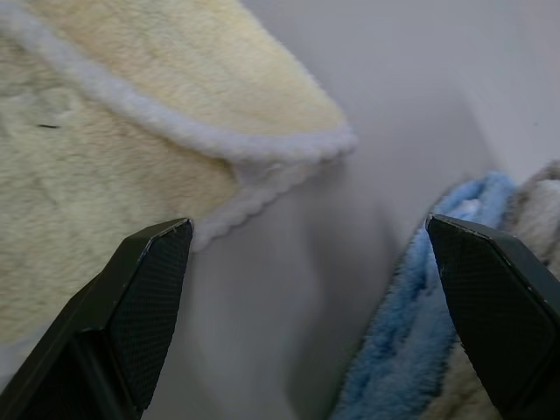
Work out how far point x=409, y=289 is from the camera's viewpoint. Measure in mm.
Maybe 136 millimeters.
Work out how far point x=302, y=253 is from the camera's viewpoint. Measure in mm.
Maybe 132 millimeters.
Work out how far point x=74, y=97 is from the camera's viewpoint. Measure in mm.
Maybe 91 millimeters.
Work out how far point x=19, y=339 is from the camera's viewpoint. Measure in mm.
Maybe 77 millimeters.
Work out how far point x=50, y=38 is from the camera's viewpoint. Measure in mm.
Maybe 89 millimeters.
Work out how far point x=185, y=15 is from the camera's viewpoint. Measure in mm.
Maybe 116 millimeters.
